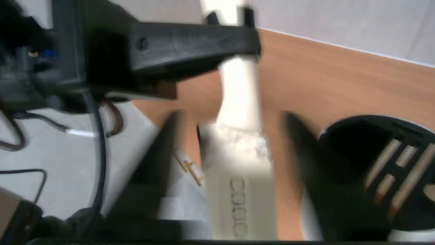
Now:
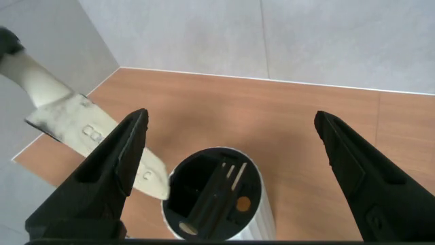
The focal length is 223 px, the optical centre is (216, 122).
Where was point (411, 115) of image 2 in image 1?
out of view
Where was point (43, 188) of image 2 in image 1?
[131, 117]
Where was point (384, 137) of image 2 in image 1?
out of view
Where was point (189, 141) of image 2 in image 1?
[293, 106]
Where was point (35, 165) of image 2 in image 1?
hidden
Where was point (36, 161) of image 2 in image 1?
hidden
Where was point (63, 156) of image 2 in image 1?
hidden
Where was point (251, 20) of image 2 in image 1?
out of view
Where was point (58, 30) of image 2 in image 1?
out of view
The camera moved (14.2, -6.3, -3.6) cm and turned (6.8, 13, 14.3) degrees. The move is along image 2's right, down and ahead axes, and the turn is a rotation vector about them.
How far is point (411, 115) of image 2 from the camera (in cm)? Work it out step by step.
In image 1: out of view, so can't triangulate
Depth ≈ 53.6 cm
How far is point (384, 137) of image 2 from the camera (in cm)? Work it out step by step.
In image 1: out of view, so can't triangulate
Depth ≈ 51.8 cm
